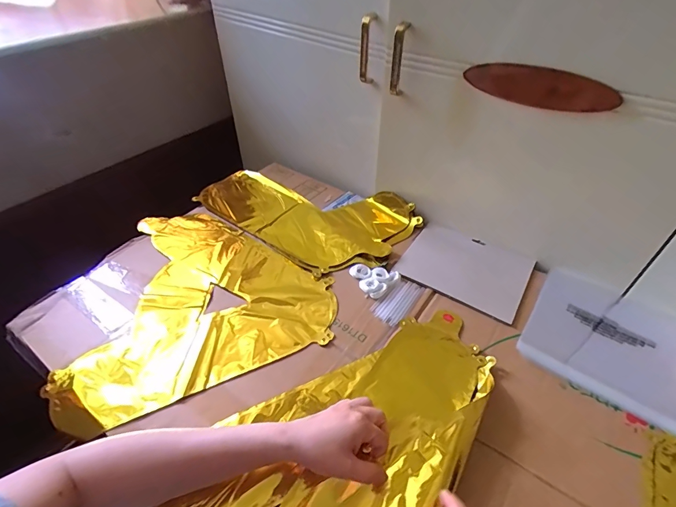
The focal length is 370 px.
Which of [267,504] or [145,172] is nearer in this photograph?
[267,504]

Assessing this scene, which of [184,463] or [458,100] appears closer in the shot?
[184,463]

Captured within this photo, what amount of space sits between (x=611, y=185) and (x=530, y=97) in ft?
0.685

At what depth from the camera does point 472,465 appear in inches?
16.03

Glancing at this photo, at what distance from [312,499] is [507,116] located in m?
0.609

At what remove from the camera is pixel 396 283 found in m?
0.590

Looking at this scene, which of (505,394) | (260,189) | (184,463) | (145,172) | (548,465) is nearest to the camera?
(184,463)

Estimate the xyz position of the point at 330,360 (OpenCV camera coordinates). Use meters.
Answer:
(-0.010, 0.143, 0.499)

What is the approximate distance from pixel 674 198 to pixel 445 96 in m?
0.367

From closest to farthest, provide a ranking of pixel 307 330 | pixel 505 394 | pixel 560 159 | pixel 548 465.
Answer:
pixel 548 465 < pixel 505 394 < pixel 307 330 < pixel 560 159

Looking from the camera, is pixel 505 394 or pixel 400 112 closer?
pixel 505 394

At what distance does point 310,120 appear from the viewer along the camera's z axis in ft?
3.361

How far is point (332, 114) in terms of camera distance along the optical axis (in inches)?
40.95

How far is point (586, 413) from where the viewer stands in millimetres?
454

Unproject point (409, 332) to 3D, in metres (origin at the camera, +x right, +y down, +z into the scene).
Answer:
(0.102, 0.112, 0.527)

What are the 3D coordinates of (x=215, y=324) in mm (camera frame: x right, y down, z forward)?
(-177, 102, 538)

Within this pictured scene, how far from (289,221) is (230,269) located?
15.4cm

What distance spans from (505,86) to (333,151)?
660 millimetres

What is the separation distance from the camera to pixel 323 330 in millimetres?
532

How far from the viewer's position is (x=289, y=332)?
20.75 inches

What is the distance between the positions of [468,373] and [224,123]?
940 millimetres

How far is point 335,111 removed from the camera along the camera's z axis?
3.403 ft

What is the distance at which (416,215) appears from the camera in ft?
2.353
